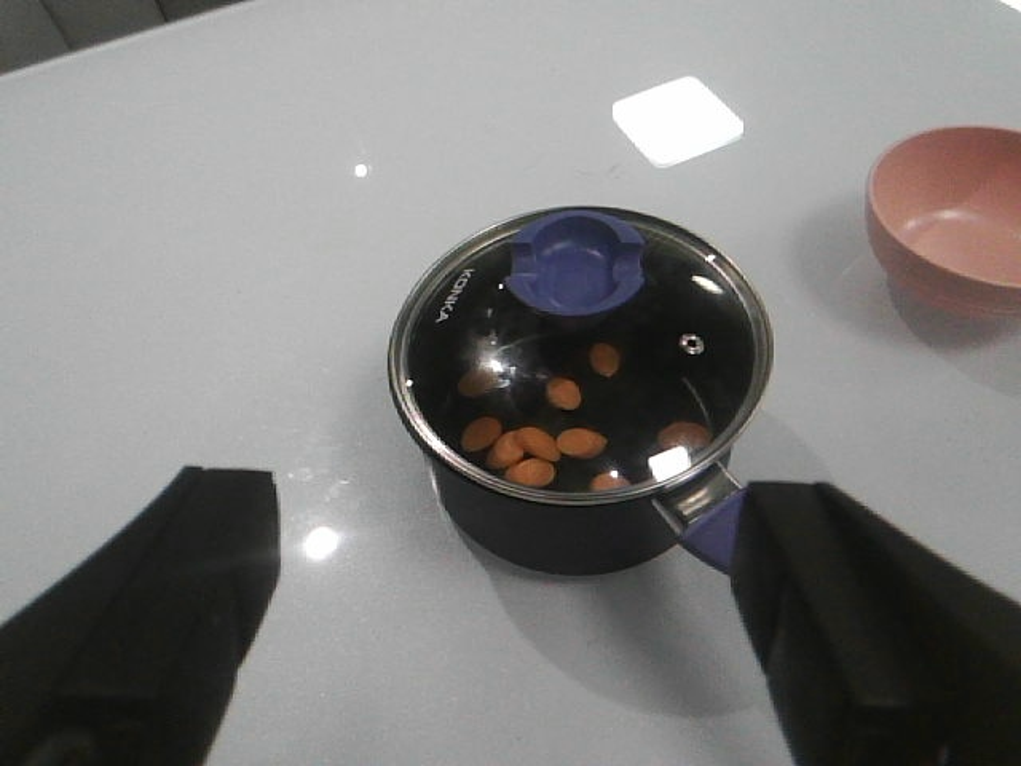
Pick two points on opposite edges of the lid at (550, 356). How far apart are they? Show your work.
Real size ≈ 17.1 cm
Edges: (391, 356), (769, 356)
Apparent size = 769 − 391 = 378 px
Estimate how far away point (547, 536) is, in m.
0.347
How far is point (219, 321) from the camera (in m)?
0.513
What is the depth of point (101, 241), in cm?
57.1
